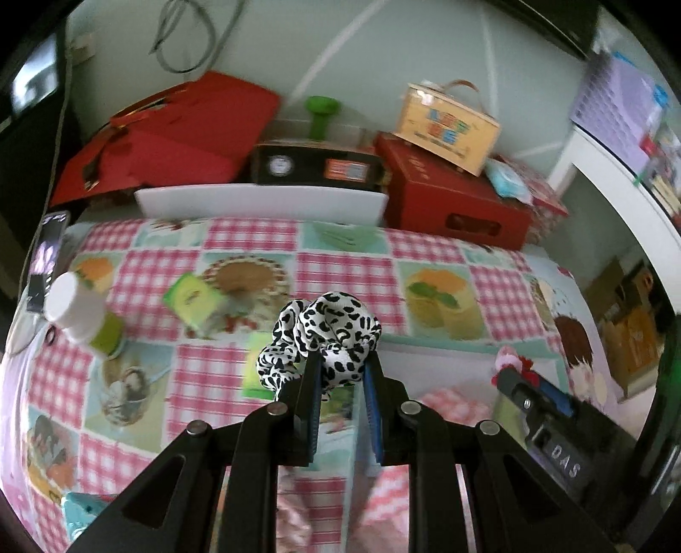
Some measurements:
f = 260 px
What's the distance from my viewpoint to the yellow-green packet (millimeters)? 231
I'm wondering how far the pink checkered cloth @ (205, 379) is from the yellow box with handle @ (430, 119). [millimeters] 570
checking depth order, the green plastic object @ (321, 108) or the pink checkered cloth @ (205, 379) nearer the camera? pink checkered cloth
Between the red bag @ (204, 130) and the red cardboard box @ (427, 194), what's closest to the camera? red bag
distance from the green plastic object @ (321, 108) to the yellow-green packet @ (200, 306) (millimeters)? 465
